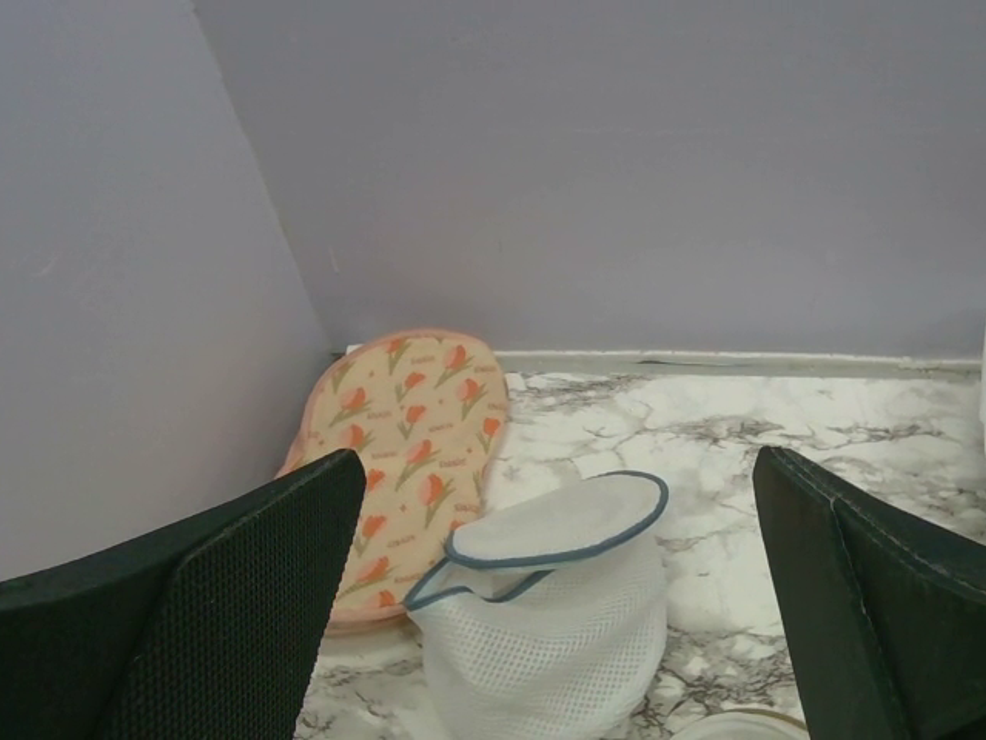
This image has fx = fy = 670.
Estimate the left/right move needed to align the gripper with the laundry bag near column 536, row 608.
Left 2.6 cm

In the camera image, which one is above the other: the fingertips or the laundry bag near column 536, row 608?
The fingertips

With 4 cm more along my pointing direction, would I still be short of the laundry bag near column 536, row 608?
Yes

